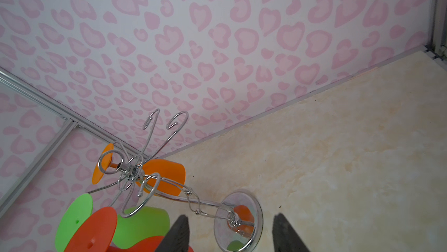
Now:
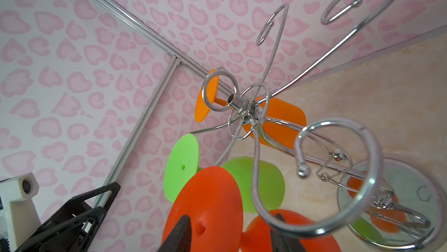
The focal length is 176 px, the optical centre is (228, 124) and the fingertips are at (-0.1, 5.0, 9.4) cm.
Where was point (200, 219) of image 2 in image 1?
[91, 240]
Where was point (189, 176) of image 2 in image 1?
[83, 225]
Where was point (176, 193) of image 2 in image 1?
[69, 243]
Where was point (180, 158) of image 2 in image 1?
[74, 215]
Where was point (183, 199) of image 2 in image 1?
[73, 240]
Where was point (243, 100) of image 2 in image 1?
[128, 165]
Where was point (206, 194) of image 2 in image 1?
[97, 224]
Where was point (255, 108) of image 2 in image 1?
[136, 169]
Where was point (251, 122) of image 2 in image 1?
[132, 179]
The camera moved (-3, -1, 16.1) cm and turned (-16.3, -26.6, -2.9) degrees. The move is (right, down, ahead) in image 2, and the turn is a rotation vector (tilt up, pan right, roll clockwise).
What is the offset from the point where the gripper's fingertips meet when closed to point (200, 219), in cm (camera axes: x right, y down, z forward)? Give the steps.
In image 1: (91, 240)
Lens distortion: small, but non-square pixels can throw off triangulation
Estimated depth ≈ 11.8 cm
Right of the camera ≈ -1.9 cm
Down from the camera ≈ 5.9 cm
From the fingertips = (right, down, depth) - fingertips = (-1.9, 5.9, 11.8) - (-0.1, 5.0, 9.4) = (-1.8, 0.9, 2.4) cm
Between the fingers? no
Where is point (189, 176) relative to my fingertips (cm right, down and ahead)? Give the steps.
In image 1: (83, 225)
Lens distortion: small, but non-square pixels can throw off triangulation
Estimated depth ≈ 19.4 cm
Right of the camera ≈ -4.3 cm
Down from the camera ≈ 5.4 cm
From the fingertips = (right, down, depth) - fingertips = (-4.3, 5.4, 19.4) - (-0.1, 5.0, 9.4) = (-4.2, 0.4, 10.0) cm
Between the fingers? no
